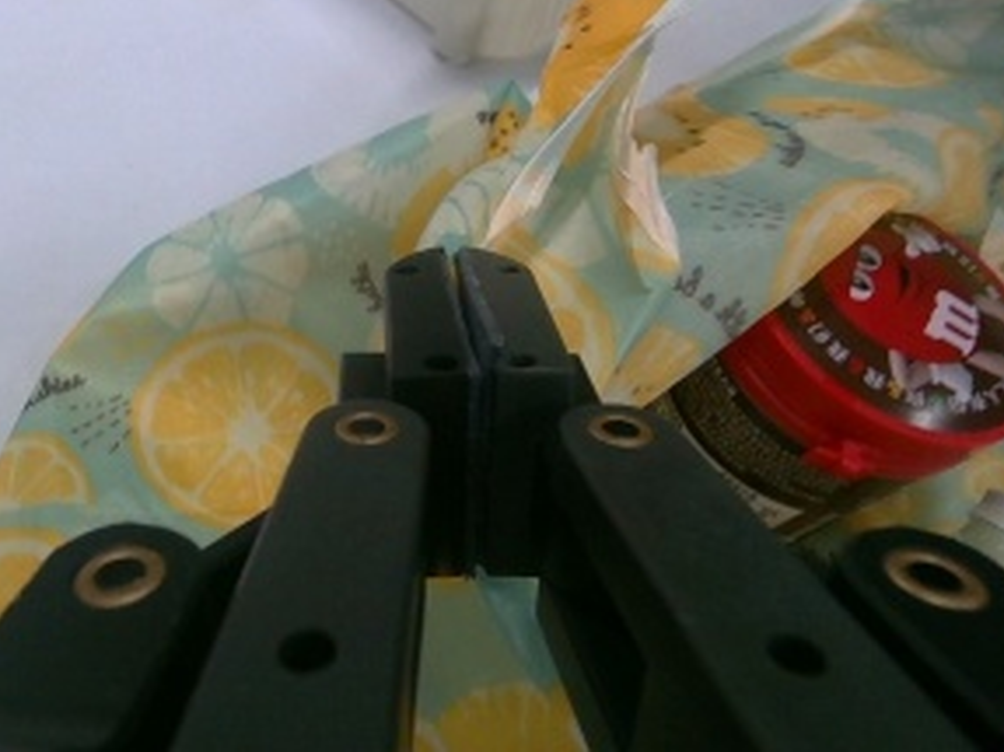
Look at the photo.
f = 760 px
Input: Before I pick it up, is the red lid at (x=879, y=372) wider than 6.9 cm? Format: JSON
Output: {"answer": false}
